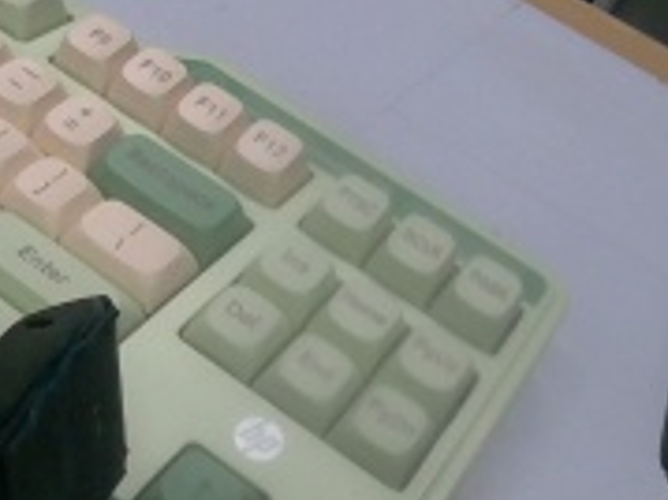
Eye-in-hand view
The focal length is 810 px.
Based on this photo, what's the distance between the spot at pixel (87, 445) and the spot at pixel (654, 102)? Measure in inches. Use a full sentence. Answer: In the real scene, the spot at pixel (87, 445) and the spot at pixel (654, 102) are separated by 14.0 inches, point to point.
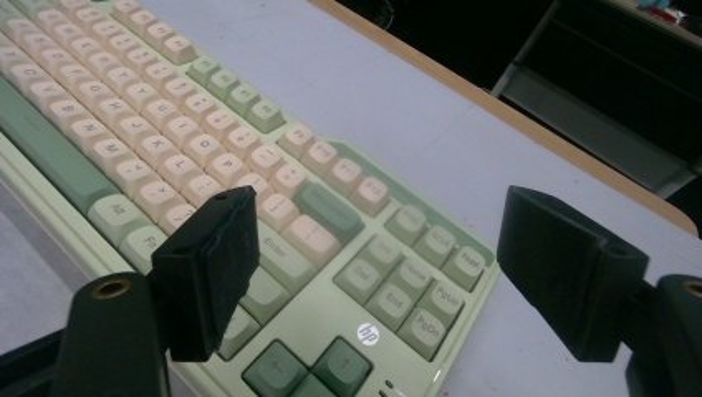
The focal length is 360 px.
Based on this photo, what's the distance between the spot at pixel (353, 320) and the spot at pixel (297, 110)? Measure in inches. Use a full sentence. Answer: In the real scene, the spot at pixel (353, 320) and the spot at pixel (297, 110) are separated by 7.7 inches, point to point.
